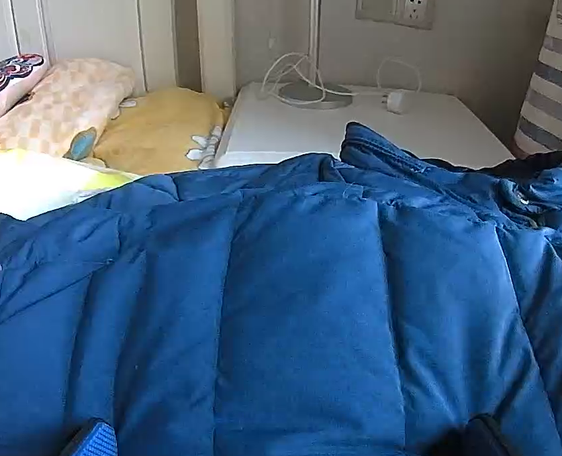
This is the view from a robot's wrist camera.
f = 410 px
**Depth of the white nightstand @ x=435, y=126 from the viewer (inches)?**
29.9

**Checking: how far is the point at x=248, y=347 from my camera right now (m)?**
0.115

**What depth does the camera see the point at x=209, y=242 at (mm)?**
150

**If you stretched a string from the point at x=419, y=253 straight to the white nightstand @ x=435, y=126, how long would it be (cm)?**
69.9

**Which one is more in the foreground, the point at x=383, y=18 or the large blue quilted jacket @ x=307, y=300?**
large blue quilted jacket @ x=307, y=300

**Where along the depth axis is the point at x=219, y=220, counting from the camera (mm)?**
160

